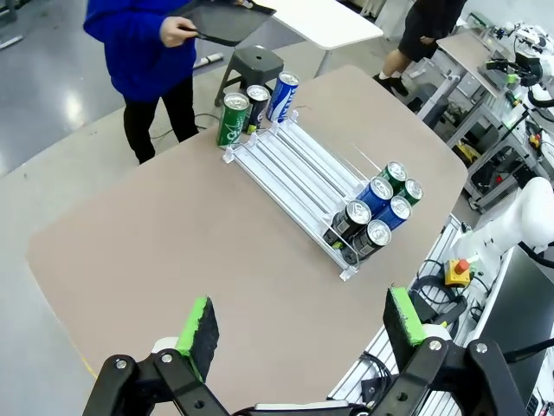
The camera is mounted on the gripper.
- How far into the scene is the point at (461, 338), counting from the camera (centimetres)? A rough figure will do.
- Approximately 80 centimetres.
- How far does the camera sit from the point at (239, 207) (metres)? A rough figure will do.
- It's about 0.64 metres away.
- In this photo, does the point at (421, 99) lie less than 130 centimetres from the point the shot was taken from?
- no
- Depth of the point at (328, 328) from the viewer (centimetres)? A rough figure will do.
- Close to 57 centimetres.
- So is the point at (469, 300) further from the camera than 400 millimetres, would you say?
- yes
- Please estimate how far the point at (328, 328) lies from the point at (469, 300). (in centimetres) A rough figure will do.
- My estimate is 62 centimetres.
